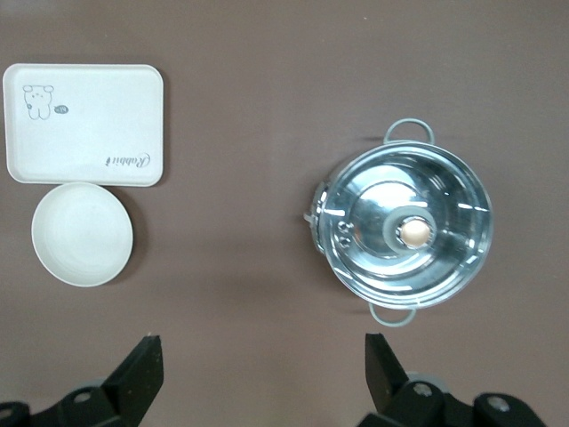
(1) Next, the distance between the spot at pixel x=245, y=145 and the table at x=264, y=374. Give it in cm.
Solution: About 43.6 cm
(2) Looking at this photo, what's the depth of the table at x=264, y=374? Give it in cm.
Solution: About 66.0 cm
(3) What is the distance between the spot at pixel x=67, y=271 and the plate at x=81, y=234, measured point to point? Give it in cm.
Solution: About 7.7 cm
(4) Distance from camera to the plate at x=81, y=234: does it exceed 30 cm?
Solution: Yes
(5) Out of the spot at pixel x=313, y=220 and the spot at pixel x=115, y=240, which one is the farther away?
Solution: The spot at pixel x=115, y=240
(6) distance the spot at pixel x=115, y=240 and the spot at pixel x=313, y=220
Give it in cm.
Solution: About 39.4 cm
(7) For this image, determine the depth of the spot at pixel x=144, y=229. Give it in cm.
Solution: About 65.5 cm
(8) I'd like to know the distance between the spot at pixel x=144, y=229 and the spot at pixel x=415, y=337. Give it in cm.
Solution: About 54.8 cm
